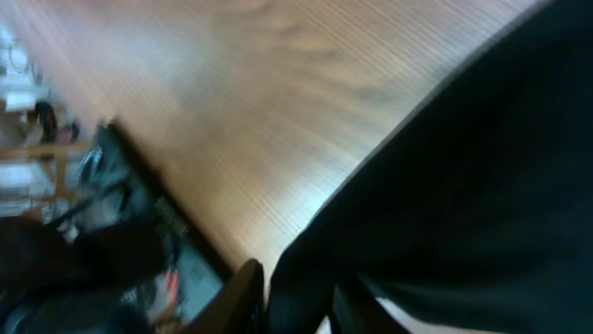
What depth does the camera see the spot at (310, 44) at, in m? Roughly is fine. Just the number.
0.20

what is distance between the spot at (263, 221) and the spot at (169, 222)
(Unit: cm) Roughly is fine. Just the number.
10

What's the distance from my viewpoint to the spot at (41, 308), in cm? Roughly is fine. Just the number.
18

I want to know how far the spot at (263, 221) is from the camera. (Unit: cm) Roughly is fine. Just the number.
25

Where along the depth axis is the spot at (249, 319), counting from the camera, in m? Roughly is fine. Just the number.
0.08

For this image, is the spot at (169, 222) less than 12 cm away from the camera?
no

